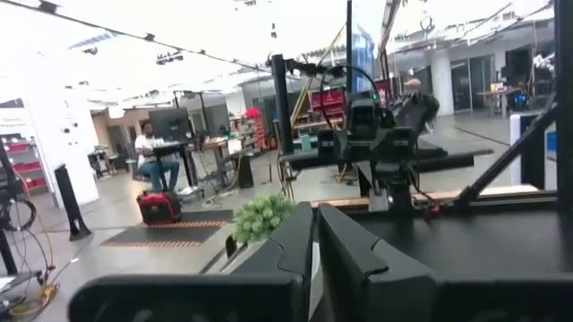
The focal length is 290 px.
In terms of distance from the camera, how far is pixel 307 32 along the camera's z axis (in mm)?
4243

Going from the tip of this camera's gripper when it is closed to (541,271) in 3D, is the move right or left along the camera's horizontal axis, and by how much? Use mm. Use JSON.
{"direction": "right", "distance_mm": 335}

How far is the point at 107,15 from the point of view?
367.7cm

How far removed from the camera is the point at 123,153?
4485mm

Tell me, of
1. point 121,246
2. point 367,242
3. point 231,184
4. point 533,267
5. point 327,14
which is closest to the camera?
point 367,242

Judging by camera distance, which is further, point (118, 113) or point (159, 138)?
point (118, 113)

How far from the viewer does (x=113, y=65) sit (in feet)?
13.902

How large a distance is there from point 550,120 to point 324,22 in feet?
13.291

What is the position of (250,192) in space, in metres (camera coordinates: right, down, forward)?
(-0.434, 0.326, 3.250)

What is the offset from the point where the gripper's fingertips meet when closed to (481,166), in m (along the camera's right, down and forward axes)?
(0.494, -0.011, 0.644)

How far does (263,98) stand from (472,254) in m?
4.293

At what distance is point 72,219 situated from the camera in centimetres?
307.0

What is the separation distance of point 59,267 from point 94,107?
2841mm

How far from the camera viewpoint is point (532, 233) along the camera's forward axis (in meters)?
0.472

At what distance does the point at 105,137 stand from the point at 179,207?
2.263 meters

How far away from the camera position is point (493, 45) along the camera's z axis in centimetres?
397.7

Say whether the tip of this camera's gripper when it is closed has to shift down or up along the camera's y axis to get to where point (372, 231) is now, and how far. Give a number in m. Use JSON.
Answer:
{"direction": "down", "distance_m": 0.111}

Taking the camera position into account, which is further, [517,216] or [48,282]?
[48,282]

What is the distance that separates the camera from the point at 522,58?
12.894ft

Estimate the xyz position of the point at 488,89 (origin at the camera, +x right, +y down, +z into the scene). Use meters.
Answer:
(2.866, -1.062, 4.127)

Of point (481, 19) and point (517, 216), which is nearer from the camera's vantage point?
point (517, 216)

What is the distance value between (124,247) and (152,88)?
2.822m

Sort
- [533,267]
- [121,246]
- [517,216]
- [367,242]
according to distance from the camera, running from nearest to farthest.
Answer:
[367,242], [533,267], [517,216], [121,246]

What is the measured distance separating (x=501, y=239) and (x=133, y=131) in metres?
4.880

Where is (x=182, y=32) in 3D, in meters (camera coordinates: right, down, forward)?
(-1.498, -1.838, 4.037)

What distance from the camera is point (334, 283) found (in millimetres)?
80

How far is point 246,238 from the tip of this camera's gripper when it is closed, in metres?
0.444
